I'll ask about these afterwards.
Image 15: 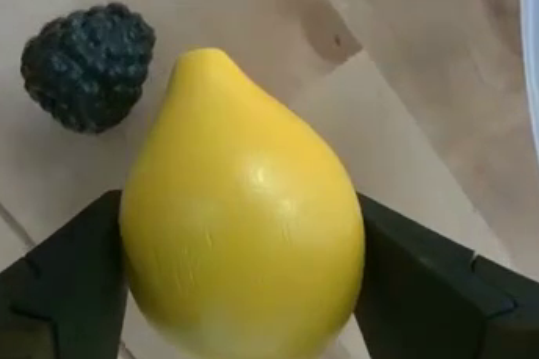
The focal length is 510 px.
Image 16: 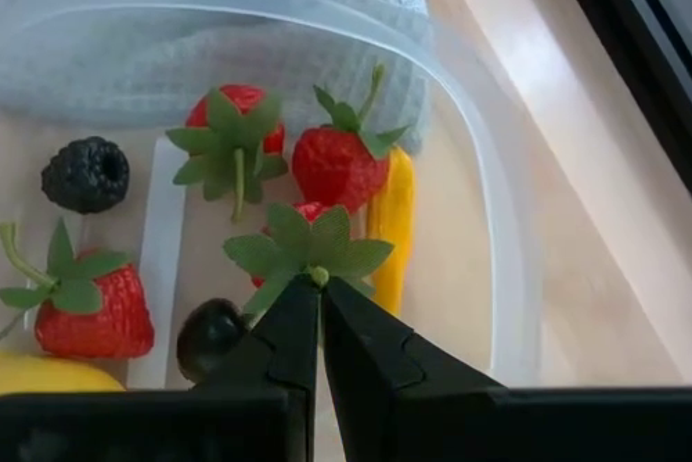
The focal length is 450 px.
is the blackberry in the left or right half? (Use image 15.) left
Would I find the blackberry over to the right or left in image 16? left
